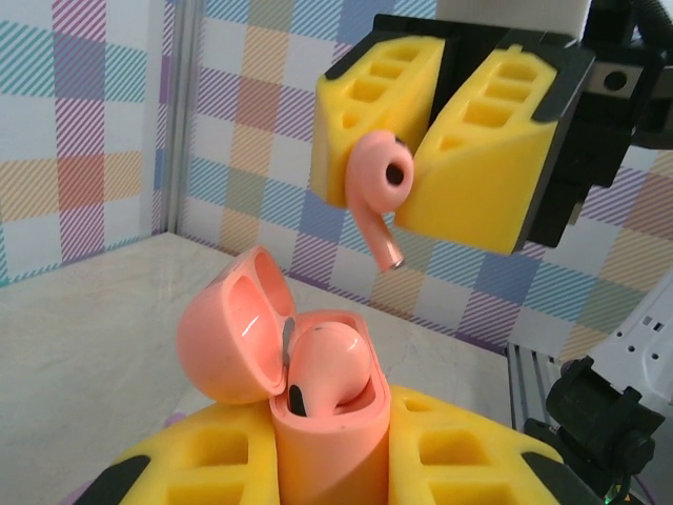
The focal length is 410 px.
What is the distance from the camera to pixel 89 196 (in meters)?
0.70

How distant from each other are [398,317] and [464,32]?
0.64m

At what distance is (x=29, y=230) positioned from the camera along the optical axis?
0.62 metres

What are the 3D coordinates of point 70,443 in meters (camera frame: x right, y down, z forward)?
(-0.239, 0.175, 0.376)

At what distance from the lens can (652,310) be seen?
37.2 centimetres

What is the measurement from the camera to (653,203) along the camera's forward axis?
2.012 feet

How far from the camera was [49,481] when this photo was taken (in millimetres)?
342

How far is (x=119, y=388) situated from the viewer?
0.45 metres

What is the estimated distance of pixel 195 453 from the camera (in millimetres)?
65

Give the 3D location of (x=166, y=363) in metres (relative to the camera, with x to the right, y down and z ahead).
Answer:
(-0.200, 0.134, 0.502)

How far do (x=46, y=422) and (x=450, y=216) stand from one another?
0.46 meters

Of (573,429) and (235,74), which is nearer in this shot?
(573,429)

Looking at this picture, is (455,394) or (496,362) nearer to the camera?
(455,394)

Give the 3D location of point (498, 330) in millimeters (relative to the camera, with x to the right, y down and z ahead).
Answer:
(305, 139, 744)

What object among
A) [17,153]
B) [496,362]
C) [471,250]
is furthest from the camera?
[471,250]

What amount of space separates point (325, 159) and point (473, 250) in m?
0.67

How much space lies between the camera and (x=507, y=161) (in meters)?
0.09

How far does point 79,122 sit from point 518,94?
0.72 m

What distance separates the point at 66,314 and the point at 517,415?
622 mm

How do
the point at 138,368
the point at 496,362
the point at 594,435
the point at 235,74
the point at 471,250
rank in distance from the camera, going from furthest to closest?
the point at 235,74 > the point at 471,250 > the point at 496,362 > the point at 138,368 > the point at 594,435

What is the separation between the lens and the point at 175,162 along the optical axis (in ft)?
2.79

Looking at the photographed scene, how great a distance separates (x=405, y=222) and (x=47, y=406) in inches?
18.35

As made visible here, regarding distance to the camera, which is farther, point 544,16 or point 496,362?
point 496,362
